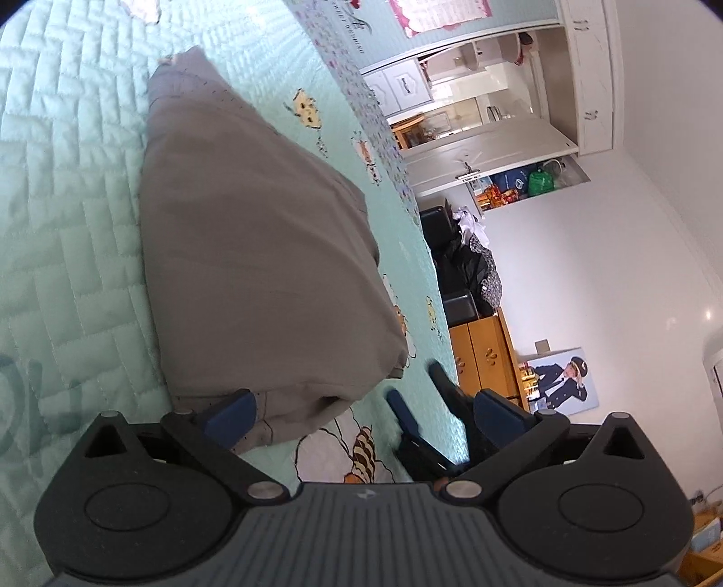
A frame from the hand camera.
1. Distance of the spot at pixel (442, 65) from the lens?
227 centimetres from the camera.
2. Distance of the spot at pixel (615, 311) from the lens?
179 centimetres from the camera.
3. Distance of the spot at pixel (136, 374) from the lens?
12 centimetres from the camera.
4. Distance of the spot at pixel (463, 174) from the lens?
263 centimetres from the camera.
